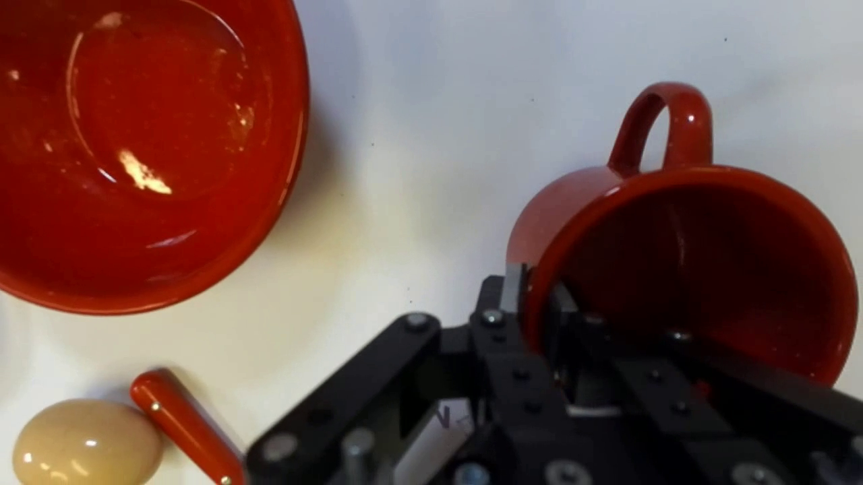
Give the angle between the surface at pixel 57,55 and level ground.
~25°
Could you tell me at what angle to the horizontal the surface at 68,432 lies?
~46°
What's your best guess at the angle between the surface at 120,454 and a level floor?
~44°
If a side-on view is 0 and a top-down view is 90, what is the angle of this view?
~77°
